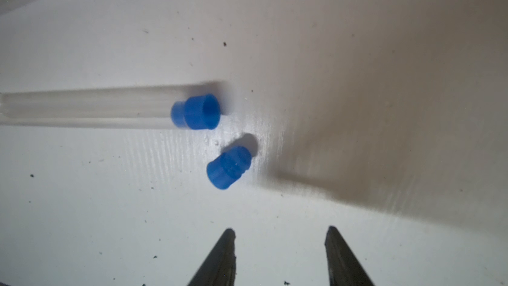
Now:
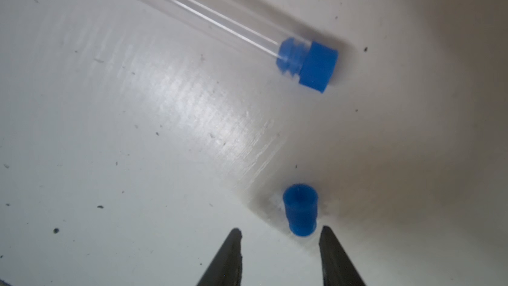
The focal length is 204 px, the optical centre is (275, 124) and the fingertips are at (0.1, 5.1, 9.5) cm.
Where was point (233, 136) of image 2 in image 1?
[191, 164]
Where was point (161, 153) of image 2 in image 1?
[162, 199]
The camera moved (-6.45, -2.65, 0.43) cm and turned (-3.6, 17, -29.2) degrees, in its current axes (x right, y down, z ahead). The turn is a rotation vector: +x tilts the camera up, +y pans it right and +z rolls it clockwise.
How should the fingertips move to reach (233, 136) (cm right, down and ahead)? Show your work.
Same point in image 1: (191, 164)
Lens distortion: small
Corrected for the turn = (191, 164) rotated by (3.6, -17, 29.2) degrees = (103, 86)
Disparity in x = 103 - 233 = -130 px
Pixels from centre = 103 - 275 = -172 px
Depth = (focal length * move right - pixels from centre * move ahead) / disparity = (204 * (-6.45) - (-172) * 0.43) / (-130) = (-1315.8 - (-73.96)) / (-130) = -1241.84 / (-130) = 9.6 cm
Right of the camera = (x - centre x) * depth / focal length = (233 - 275) * 9.6 / 204 = -2.0 cm
Down from the camera = (y - centre y) * depth / focal length = (136 - 124) * 9.6 / 204 = 0.6 cm
From the fingertips = (right, down, depth) - fingertips = (-2.0, 0.6, 9.6) - (0.1, 5.1, 9.5) = (-2.1, -4.5, 0.1) cm
Would closing now pinch that exact spot? no
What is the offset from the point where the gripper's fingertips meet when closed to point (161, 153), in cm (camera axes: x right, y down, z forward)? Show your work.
Same point in image 1: (162, 199)
Lens distortion: small
Corrected for the turn = (162, 199) rotated by (3.6, -17, 29.2) degrees = (40, 105)
Disparity in x = 40 - 161 = -121 px
Pixels from centre = 40 - 275 = -235 px
Depth = (focal length * move right - pixels from centre * move ahead) / disparity = (204 * (-6.45) - (-235) * 0.43) / (-121) = (-1315.8 - (-101.05)) / (-121) = -1214.75 / (-121) = 10.0 cm
Right of the camera = (x - centre x) * depth / focal length = (161 - 275) * 10.0 / 204 = -5.6 cm
Down from the camera = (y - centre y) * depth / focal length = (153 - 124) * 10.0 / 204 = 1.4 cm
From the fingertips = (right, down, depth) - fingertips = (-5.6, 1.4, 10.0) - (0.1, 5.1, 9.5) = (-5.7, -3.7, 0.5) cm
Would closing now pinch that exact spot? no
